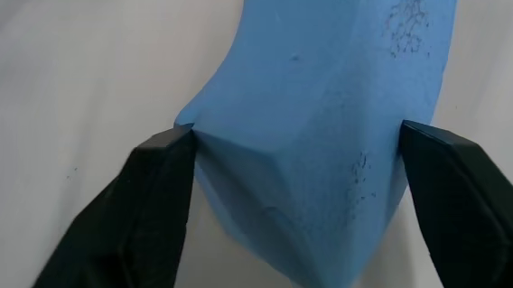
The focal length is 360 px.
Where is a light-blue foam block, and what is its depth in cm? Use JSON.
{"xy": [338, 54], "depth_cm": 8.0}
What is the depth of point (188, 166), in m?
0.084
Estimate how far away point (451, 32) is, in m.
0.110
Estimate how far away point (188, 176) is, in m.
0.083
